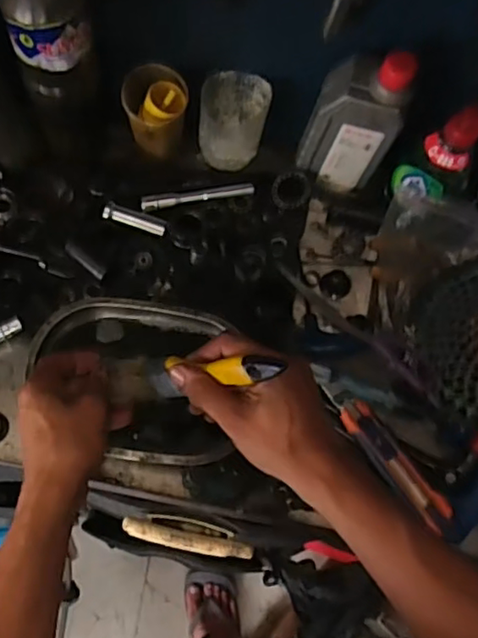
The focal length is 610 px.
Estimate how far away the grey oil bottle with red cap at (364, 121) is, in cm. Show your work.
Edges: (396, 50), (340, 192)
True span ~ 15.6 cm
Span in the image = sqrt((396 - 340)**2 + (192 - 50)**2) = 153 px
Depth = focal length * true span / span in the image = 610 * 15.6 / 153 = 62.2 cm
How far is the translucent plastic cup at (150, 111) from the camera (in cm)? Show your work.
Edges: (155, 63), (155, 158)
True span ~ 10.2 cm
Span in the image = 158 - 63 = 95 px
Depth = focal length * true span / span in the image = 610 * 10.2 / 95 = 65.5 cm
